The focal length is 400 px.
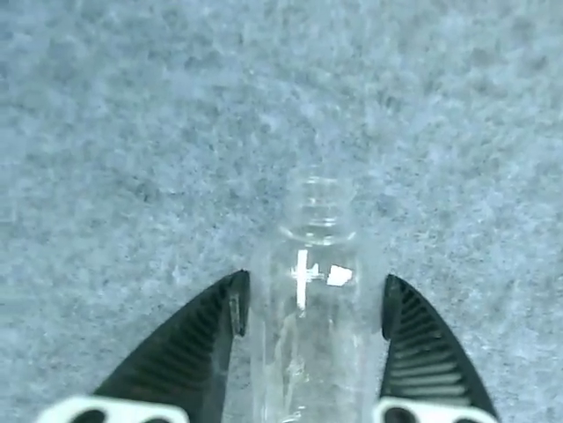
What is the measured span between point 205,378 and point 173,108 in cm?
7.4

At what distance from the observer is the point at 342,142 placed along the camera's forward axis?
0.118m

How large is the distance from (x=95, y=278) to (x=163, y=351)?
6.3cm

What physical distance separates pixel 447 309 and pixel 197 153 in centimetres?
10.0

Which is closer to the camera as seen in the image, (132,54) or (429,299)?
(132,54)

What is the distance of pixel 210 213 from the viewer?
12.8cm

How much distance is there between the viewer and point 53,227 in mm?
132

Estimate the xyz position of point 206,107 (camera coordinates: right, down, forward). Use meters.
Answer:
(-0.025, -0.030, 0.116)

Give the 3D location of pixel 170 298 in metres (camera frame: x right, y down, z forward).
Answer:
(-0.043, 0.031, 0.141)

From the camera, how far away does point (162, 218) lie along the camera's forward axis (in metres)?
0.129

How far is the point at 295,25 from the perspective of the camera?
0.351ft

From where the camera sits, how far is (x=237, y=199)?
12.6 cm

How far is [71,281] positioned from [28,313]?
2.4 centimetres

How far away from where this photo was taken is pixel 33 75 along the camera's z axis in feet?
0.374

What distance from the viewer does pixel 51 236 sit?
13.3 centimetres

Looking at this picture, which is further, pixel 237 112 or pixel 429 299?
pixel 429 299

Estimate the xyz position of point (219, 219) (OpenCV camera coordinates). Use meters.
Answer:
(-0.024, 0.003, 0.129)

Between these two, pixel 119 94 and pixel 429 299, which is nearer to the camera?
pixel 119 94

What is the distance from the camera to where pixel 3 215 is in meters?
0.131

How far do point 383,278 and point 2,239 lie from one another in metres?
0.129
